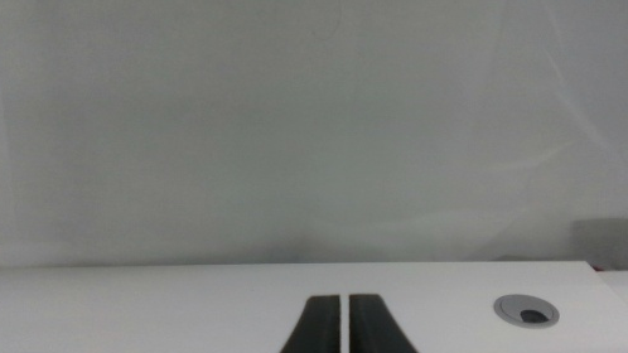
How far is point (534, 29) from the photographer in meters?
0.574

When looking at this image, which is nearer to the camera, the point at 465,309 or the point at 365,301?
the point at 365,301

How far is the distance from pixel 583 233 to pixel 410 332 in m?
0.297

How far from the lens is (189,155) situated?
22.78 inches

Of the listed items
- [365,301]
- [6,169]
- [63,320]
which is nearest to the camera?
[365,301]

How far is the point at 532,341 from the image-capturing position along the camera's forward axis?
0.472 metres

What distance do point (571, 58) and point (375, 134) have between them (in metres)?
0.216

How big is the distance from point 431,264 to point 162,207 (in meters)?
0.291

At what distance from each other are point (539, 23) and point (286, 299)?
14.48 inches

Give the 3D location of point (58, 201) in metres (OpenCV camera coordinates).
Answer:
(-0.259, 0.025, 0.582)

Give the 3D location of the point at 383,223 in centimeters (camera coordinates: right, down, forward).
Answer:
(7.7, 5.2, 62.4)

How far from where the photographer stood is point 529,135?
612mm

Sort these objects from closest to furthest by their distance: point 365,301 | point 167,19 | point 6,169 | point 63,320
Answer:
point 365,301 < point 63,320 < point 167,19 < point 6,169

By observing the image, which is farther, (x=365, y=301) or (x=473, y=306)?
(x=473, y=306)

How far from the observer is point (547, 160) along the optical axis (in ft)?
2.048

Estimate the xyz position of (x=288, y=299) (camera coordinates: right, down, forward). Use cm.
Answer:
(-2.4, 11.5, 53.1)

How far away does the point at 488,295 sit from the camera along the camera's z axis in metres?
0.545

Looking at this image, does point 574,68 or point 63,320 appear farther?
point 574,68

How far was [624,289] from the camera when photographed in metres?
0.577

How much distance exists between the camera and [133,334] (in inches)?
18.69

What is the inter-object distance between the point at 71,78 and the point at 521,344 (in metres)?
0.469

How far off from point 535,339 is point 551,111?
25.3 centimetres

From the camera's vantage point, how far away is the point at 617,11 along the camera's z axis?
57.9 cm
